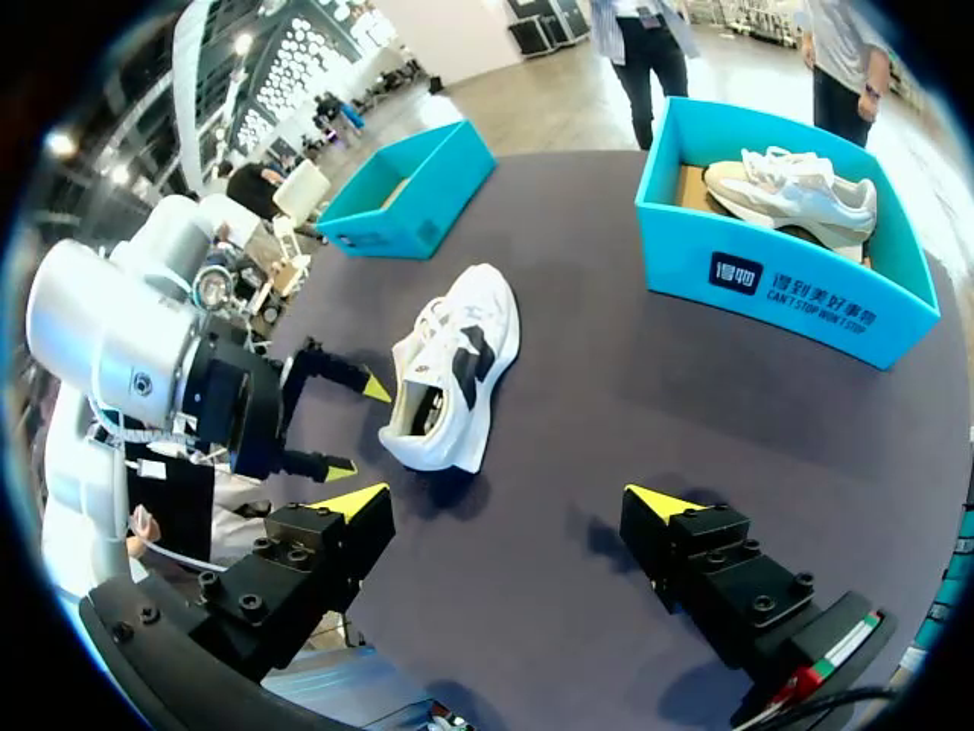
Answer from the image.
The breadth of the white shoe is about 13.9cm.
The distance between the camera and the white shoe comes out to 34.1cm.
